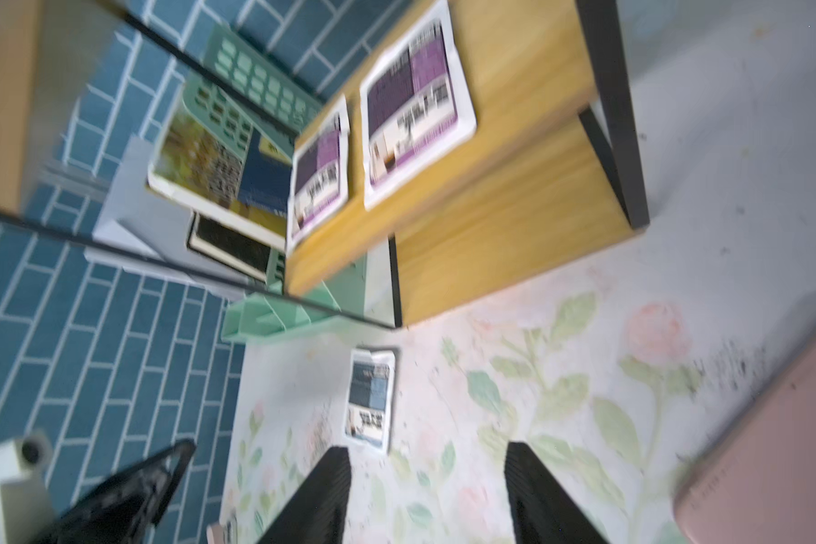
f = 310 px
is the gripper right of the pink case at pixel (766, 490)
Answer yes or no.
No.
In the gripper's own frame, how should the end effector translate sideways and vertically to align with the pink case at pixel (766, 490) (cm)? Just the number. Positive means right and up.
20.0, -9.1
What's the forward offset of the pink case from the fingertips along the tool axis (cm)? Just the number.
4.6
